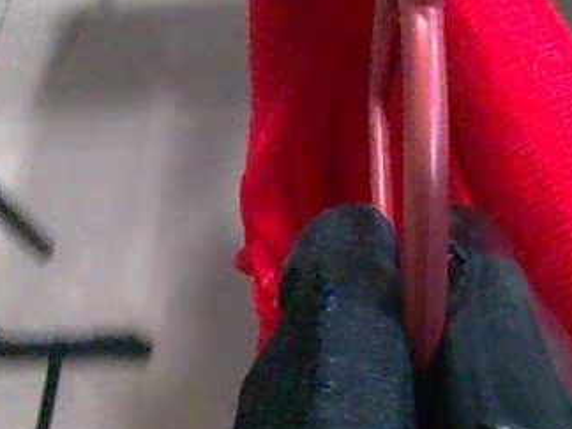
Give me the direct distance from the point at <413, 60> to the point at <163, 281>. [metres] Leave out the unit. 0.917
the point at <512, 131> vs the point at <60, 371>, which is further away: point at <60, 371>
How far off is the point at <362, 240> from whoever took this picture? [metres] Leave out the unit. 0.081
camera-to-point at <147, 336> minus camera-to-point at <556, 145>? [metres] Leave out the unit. 0.849
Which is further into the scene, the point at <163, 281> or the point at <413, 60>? point at <163, 281>
